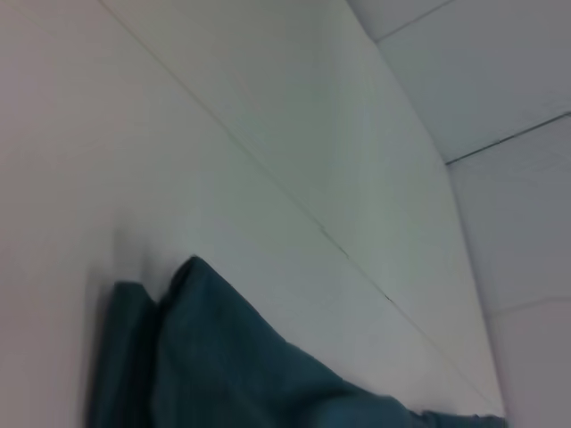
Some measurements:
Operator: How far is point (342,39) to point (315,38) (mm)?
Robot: 128 mm.
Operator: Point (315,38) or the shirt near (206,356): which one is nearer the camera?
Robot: The shirt near (206,356).
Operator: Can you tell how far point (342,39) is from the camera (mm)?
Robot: 797 mm.
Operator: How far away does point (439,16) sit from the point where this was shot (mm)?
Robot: 929 mm.
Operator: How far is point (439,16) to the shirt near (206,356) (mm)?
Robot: 836 mm.
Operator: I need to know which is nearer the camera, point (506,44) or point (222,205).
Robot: Point (222,205).
